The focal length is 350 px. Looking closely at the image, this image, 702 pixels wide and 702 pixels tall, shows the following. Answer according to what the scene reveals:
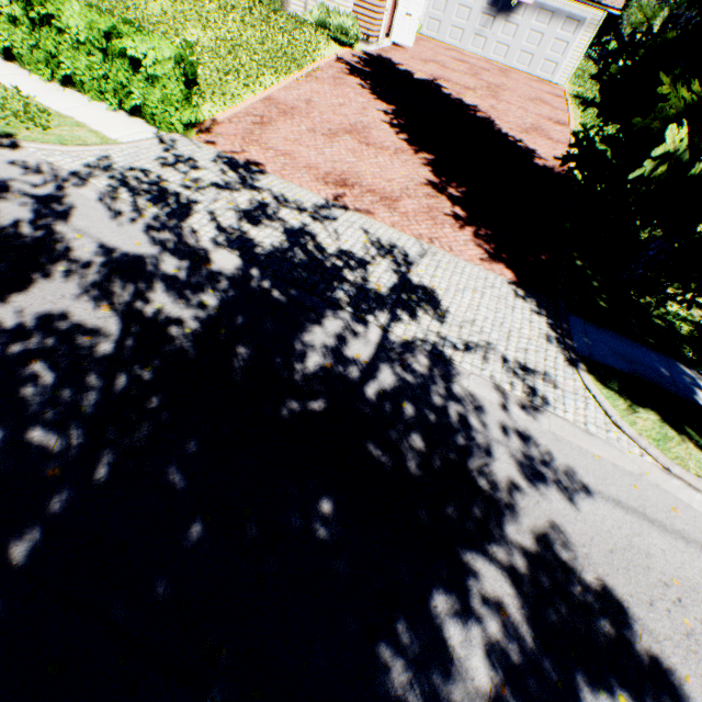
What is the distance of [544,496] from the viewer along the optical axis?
455 centimetres

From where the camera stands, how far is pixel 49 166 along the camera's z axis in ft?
22.3

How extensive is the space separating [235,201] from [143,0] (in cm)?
1349

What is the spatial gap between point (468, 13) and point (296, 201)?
21923mm

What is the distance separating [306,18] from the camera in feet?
48.7

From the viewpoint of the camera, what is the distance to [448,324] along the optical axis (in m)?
6.35

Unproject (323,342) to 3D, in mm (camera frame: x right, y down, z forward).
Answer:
(-432, -127, 5418)

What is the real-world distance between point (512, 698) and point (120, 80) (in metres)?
12.6

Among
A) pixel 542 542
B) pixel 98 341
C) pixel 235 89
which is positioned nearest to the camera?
pixel 542 542

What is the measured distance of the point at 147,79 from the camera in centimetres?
853

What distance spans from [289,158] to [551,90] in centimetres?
1876

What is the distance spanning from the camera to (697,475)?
5258 mm

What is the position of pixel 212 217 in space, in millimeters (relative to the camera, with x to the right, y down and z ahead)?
(-2705, -2598, 6844)

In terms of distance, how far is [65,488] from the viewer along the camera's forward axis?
3447 mm

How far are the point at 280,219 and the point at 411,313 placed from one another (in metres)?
3.42

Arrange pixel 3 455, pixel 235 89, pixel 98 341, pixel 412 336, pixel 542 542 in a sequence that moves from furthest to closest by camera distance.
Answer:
pixel 235 89 → pixel 412 336 → pixel 98 341 → pixel 542 542 → pixel 3 455

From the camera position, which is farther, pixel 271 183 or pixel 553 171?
pixel 553 171

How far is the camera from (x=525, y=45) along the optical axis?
2028cm

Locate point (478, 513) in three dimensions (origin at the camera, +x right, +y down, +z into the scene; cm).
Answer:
(153, 195, 420)

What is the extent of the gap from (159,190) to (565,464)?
867cm

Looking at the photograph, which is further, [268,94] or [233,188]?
[268,94]

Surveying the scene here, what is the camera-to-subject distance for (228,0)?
14352 millimetres

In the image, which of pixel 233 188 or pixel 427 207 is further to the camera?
pixel 427 207
